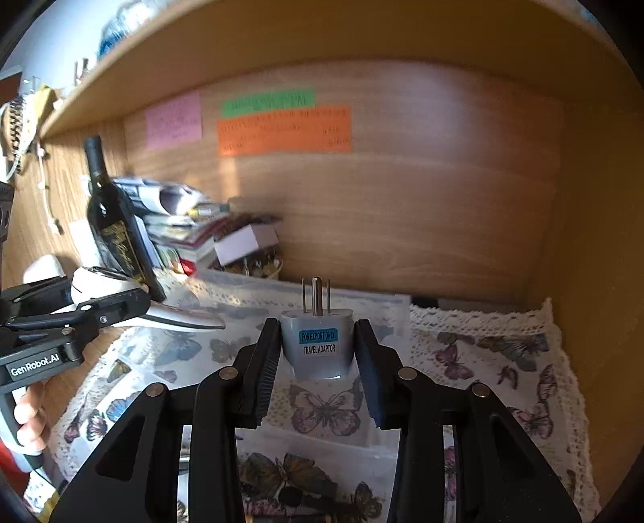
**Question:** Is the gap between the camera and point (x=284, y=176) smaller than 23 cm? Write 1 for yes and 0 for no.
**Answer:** 0

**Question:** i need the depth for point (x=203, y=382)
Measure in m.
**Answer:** 0.069 m

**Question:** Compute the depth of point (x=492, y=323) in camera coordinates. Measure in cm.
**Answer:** 26.8 cm

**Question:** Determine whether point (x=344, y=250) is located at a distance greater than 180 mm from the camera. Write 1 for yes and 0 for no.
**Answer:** 1

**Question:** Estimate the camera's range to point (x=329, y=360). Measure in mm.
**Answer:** 98 mm

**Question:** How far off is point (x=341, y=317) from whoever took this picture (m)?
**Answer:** 0.099 m

